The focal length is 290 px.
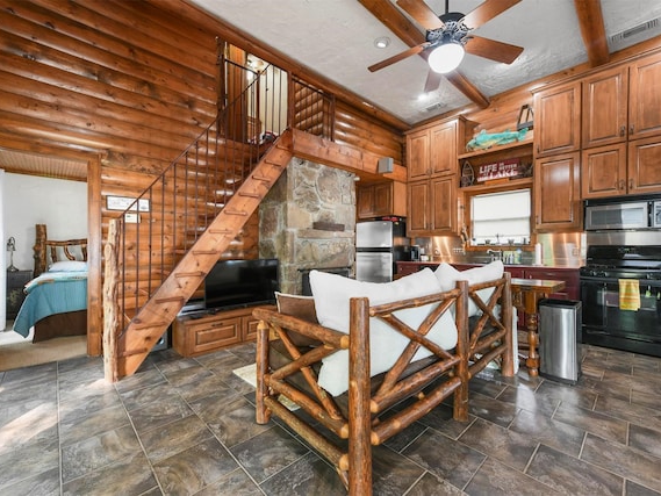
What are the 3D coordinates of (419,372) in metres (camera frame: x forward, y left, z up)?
(1.68, -0.51, -0.71)

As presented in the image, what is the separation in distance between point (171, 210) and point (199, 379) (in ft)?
6.78

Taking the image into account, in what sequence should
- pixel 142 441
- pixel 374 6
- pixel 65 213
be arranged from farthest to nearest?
1. pixel 65 213
2. pixel 374 6
3. pixel 142 441

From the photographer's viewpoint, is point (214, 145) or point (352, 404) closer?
point (352, 404)

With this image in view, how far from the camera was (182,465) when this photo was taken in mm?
1577

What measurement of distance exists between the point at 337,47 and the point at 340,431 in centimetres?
410

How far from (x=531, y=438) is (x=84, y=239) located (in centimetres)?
728

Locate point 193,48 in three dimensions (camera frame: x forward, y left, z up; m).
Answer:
(3.69, 1.74, 2.53)

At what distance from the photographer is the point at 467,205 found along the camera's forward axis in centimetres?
531

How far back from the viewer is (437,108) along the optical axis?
17.5 ft

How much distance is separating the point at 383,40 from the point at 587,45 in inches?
93.3

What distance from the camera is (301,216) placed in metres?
4.24

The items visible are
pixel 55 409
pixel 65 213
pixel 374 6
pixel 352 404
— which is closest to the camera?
pixel 352 404

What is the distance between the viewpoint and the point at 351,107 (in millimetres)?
5220

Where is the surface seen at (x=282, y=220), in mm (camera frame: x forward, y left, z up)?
(4137, 679, 394)

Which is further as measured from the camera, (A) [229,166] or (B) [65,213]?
(B) [65,213]

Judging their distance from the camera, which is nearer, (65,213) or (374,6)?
(374,6)

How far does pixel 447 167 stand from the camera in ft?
17.2

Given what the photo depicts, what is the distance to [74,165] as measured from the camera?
4.55m

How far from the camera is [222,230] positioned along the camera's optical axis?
3215mm

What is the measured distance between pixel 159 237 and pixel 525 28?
16.1 ft

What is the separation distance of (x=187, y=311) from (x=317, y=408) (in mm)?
2537

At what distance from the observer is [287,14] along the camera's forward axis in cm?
316
